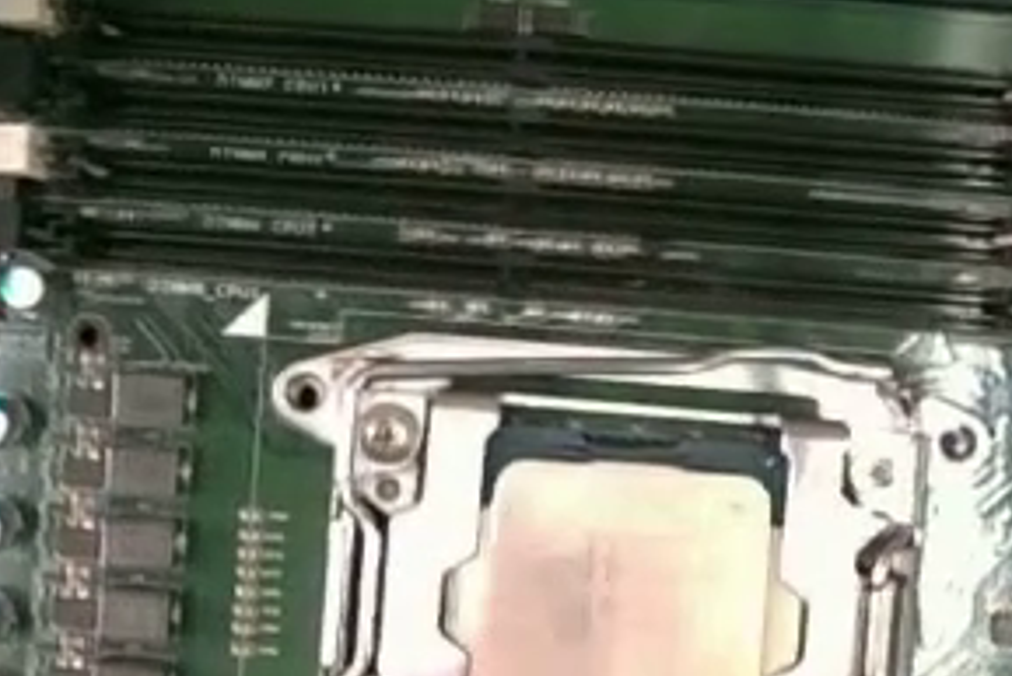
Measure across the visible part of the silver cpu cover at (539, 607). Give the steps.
True span ≈ 8.2 cm
Opposite edges: (327, 598), (908, 623)
Span in pixels = √((908 − 327)² + (623 − 598)²) = 582 px
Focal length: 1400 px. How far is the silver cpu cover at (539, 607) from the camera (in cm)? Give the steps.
Depth = focal length × true span / span in pixels = 1400 × 8.2 / 582 = 19.7 cm
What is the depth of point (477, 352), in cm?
19.8
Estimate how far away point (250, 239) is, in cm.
19.8
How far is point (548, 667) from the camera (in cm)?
19.3
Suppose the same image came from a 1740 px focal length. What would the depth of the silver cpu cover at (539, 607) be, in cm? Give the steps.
Depth = focal length × true span / span in pixels = 1740 × 8.2 / 582 = 24.5 cm
